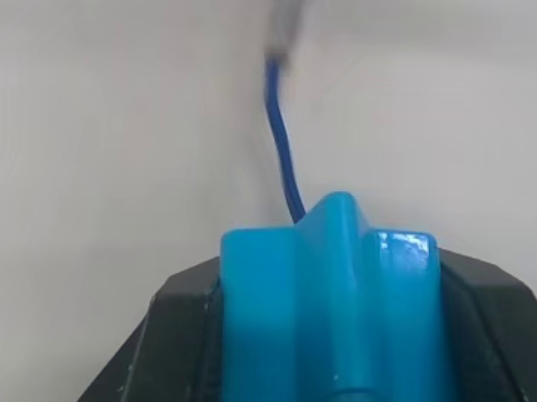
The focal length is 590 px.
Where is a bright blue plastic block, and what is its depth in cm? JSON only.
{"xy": [335, 346], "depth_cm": 7.0}
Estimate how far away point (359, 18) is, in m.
0.128
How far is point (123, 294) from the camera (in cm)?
10.0
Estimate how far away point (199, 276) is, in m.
0.085
